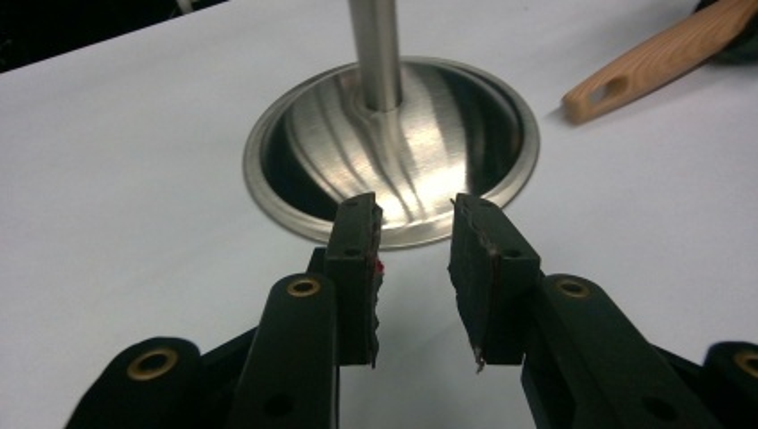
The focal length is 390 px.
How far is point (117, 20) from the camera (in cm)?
128.1
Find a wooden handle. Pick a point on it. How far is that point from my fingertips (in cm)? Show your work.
Where the fingertips would meet: pixel (414, 237), depth ~ 11.2 cm
Wooden handle: pixel (669, 54), depth ~ 18.2 cm
Forward = object depth - fingertip depth = 18.2 - 11.2 = 7.0 cm
Right of the fingertips ~ 12.8 cm
Down from the fingertips ~ -8.2 cm
Straight-line distance = sqrt(forward**2 + right**2 + down**2) = sqrt(7.0**2 + 12.8**2 + (-8.2)**2) = 16.7 cm
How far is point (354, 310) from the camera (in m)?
0.073
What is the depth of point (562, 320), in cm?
6.1
